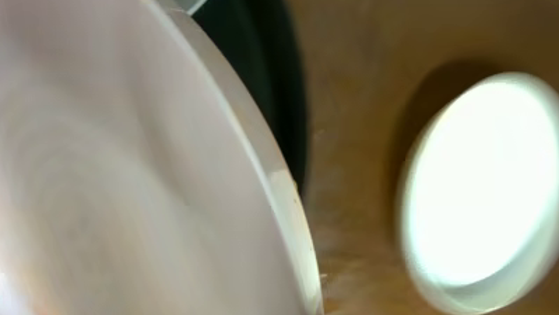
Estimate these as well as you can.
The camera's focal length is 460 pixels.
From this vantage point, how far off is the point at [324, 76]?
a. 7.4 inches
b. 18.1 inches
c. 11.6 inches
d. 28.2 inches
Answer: c.
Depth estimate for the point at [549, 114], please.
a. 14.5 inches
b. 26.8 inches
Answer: a.
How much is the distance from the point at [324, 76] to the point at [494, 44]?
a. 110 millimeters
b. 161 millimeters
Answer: b.
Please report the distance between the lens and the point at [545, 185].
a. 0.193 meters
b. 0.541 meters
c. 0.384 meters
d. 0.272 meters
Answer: c.
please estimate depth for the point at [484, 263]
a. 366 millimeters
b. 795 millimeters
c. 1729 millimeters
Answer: a.
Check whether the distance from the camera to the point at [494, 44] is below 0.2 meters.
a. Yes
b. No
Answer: b.
